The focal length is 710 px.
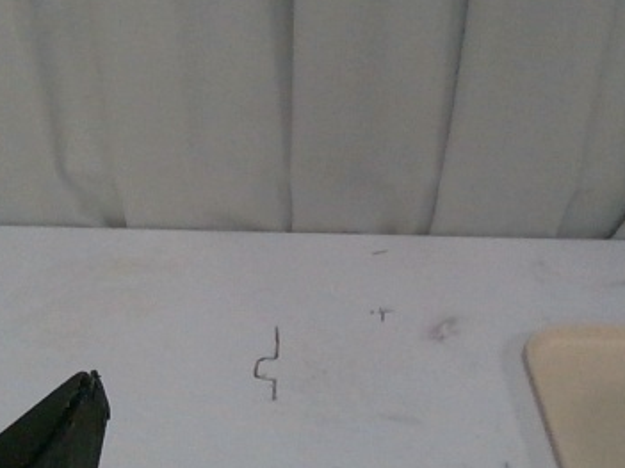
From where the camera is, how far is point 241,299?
54.0 cm

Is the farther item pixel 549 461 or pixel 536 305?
pixel 536 305

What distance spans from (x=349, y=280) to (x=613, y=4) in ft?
0.90

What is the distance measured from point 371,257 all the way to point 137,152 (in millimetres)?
207

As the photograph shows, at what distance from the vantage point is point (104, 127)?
553 mm

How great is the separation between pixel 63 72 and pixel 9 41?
0.04 meters

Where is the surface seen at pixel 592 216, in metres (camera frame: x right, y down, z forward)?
(0.239, -0.015, 0.604)

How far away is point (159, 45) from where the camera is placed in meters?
0.50

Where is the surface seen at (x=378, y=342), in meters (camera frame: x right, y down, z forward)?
(0.046, 0.076, 0.498)

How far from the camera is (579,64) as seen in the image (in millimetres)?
504

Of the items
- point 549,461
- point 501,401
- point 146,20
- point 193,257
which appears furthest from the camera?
point 193,257

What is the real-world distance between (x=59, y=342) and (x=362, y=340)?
211mm

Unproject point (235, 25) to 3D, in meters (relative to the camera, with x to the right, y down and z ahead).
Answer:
(-0.053, -0.145, 0.493)

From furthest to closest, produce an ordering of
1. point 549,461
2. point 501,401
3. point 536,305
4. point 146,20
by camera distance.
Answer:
point 536,305 → point 146,20 → point 501,401 → point 549,461

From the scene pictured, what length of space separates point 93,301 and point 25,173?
0.422ft

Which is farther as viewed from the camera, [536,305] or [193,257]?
[193,257]

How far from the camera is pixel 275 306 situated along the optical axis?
533 mm

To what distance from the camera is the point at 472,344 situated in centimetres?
49.8

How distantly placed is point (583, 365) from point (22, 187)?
456 millimetres

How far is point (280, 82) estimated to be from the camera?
1.708 feet

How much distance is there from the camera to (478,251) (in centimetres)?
60.4

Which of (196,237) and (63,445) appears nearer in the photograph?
(63,445)

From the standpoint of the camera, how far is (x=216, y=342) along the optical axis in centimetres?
49.6
